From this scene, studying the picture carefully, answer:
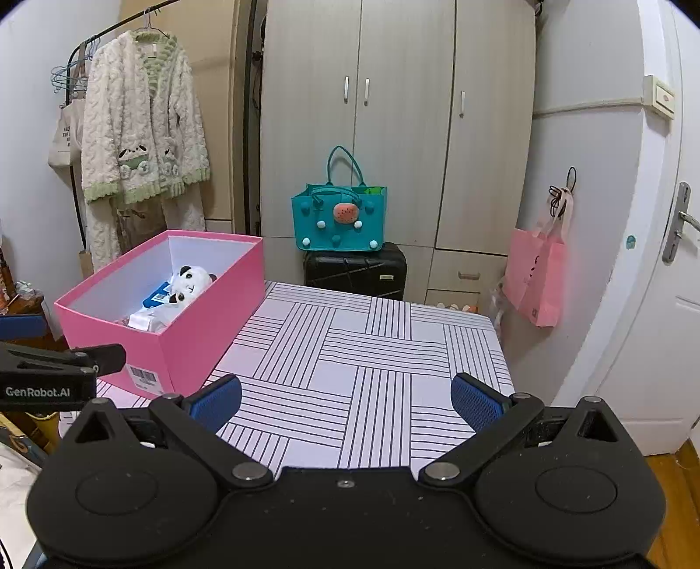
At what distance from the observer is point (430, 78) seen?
943mm

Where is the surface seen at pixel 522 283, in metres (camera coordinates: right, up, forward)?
(0.597, 0.071, 0.988)

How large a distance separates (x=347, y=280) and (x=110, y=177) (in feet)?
2.80

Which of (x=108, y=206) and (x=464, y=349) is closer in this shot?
(x=464, y=349)

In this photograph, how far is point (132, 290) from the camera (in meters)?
0.45

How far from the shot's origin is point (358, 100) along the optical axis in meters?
1.00

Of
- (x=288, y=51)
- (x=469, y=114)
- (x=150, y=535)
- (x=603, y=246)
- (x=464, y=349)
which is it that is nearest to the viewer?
(x=150, y=535)

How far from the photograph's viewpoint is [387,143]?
107.5 centimetres

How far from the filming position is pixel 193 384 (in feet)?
1.12

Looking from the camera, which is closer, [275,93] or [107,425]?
[107,425]

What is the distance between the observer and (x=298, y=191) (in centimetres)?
117.4

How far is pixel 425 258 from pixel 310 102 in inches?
29.86

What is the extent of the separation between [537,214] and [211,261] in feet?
3.63

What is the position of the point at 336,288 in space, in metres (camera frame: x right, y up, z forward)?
(-0.029, 0.055, 1.110)

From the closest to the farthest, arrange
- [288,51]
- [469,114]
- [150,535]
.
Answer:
[150,535]
[288,51]
[469,114]

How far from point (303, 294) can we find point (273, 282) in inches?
2.70

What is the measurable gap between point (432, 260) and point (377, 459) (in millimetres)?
1100

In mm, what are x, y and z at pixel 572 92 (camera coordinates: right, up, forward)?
(749, 698, 705)

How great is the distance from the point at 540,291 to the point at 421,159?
626mm

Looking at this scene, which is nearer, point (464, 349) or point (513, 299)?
point (464, 349)

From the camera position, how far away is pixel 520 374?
108.0 cm

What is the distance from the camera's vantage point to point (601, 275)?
2.129ft

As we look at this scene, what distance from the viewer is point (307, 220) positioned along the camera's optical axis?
40.95 inches
